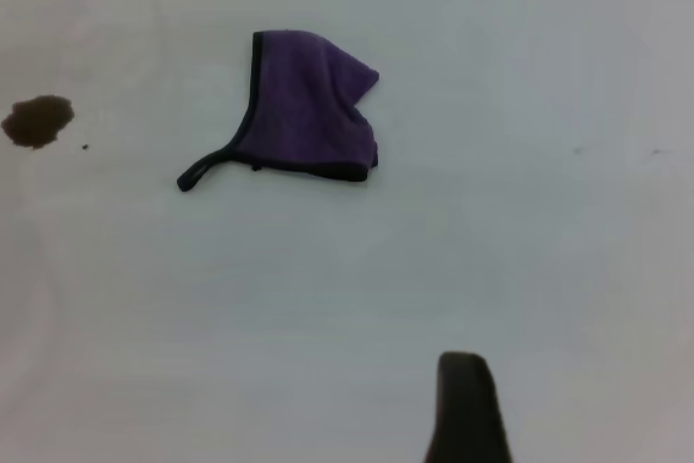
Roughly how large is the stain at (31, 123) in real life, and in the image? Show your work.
Real span ≈ 5.3 cm
Endpoints: (4, 132), (73, 112)
Apparent span = √((73 − 4)² + (132 − 112)²) = 72 px
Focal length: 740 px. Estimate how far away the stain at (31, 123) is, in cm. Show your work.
Depth = focal length × real span / apparent span = 740 × 5.3 / 72 = 54.5 cm
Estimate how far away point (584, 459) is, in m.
0.452
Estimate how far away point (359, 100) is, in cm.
59.6
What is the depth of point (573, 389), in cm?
47.4
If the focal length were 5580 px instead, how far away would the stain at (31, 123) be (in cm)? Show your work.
Depth = focal length × real span / apparent span = 5580 × 5.3 / 72 = 410.8 cm
